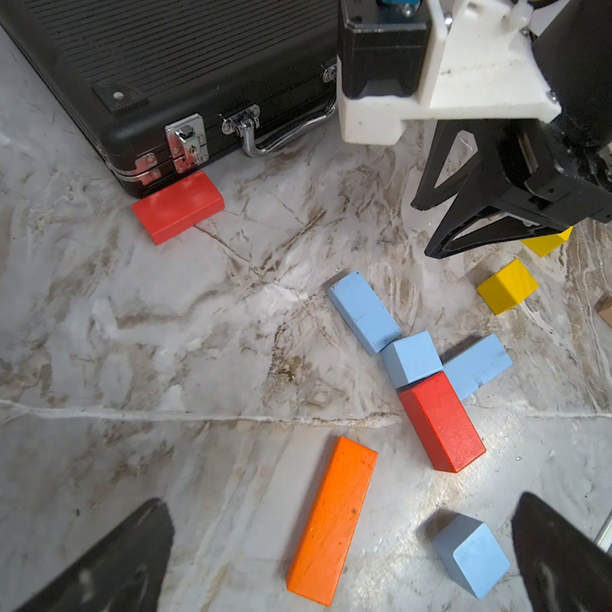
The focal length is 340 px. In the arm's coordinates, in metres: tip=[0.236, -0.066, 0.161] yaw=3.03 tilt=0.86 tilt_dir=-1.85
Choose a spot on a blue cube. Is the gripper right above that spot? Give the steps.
Blue cube: pixel (467, 549)
Spot straight below the gripper: (299, 481)
Error right in the picture ~ 0.105 m
Error up in the picture ~ -0.037 m
Picture right, in the arm's axes = (cos(yaw), sin(yaw)) = (cos(3.03), sin(3.03)) = (-0.994, 0.111)
Picture up, in the arm's axes = (-sin(yaw), cos(yaw)) = (-0.111, -0.994)
Move = error right * picture right + error up * picture up = 0.105 * (-0.994, 0.111) + (-0.037) * (-0.111, -0.994) = (-0.100, 0.048) m
Target = tip + move = (0.236, -0.066) + (-0.100, 0.048) = (0.136, -0.018) m
Distance to move = sqrt((-0.100)**2 + 0.048**2) = 0.111 m
Lined up (within 0.02 m)? 0.111 >= 0.02, so no
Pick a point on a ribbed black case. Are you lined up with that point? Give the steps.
Ribbed black case: pixel (138, 65)
Spot straight below the gripper: (299, 481)
Error right in the picture ~ -0.126 m
Error up in the picture ~ 0.248 m
Picture right, in the arm's axes = (cos(yaw), sin(yaw)) = (cos(3.03), sin(3.03)) = (-0.994, 0.111)
Picture up, in the arm's axes = (-sin(yaw), cos(yaw)) = (-0.111, -0.994)
Move = error right * picture right + error up * picture up = -0.126 * (-0.994, 0.111) + 0.248 * (-0.111, -0.994) = (0.098, -0.260) m
Target = tip + move = (0.236, -0.066) + (0.098, -0.260) = (0.334, -0.326) m
Distance to move = sqrt(0.098**2 + (-0.260)**2) = 0.278 m
Lined up (within 0.02 m)? 0.278 >= 0.02, so no
